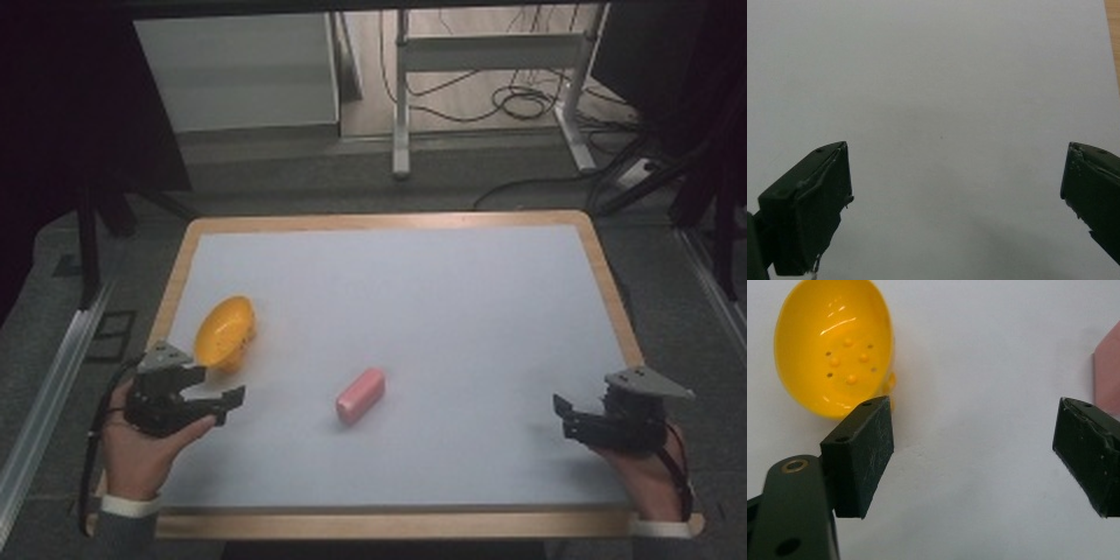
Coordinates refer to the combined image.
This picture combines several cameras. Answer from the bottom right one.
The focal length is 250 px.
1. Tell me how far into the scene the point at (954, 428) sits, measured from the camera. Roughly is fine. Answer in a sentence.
The point at (954, 428) has a depth from the camera of 20 cm.
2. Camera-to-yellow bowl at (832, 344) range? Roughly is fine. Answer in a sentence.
Looking through the camera, the yellow bowl at (832, 344) is about 21 cm away.
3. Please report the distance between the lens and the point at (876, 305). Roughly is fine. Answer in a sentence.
In camera coordinates, the point at (876, 305) has a depth of 20 cm.
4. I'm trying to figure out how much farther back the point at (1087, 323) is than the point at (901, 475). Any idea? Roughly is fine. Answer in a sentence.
The front-to-back separation from the point at (901, 475) back to the point at (1087, 323) is 7 cm.
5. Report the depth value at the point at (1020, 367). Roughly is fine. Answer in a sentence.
In camera coordinates, the point at (1020, 367) has a depth of 23 cm.
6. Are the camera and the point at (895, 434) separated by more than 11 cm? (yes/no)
yes
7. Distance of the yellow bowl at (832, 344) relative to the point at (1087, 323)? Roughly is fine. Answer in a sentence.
The vector from the point at (1087, 323) to the yellow bowl at (832, 344) has a length of 25 cm.
